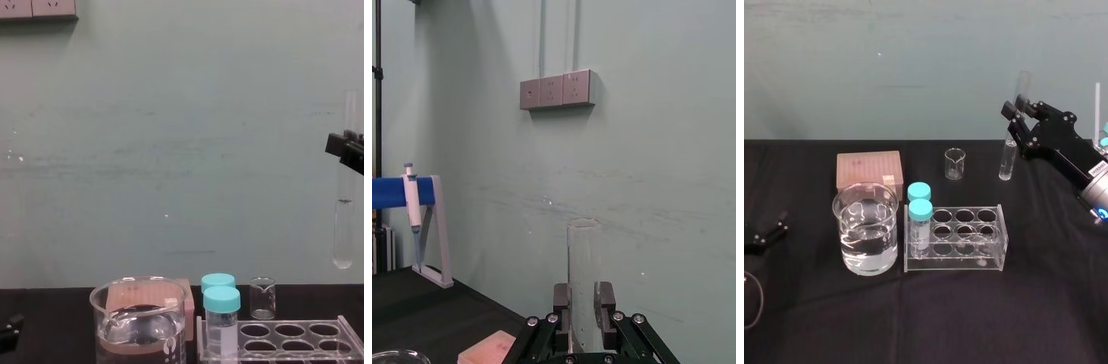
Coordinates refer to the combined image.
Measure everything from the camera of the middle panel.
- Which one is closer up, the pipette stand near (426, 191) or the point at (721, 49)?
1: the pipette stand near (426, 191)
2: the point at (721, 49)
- 2
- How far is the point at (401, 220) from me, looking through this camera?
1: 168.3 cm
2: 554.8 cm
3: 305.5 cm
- 1
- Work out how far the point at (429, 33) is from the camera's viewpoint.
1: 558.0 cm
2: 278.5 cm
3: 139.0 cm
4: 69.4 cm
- 3
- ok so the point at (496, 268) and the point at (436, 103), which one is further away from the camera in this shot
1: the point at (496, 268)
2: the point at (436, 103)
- 2
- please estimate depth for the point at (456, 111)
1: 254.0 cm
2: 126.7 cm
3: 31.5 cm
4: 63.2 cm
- 2
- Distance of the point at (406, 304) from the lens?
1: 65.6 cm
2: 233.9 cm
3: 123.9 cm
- 1
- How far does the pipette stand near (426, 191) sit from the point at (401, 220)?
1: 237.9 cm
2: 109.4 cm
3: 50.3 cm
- 2
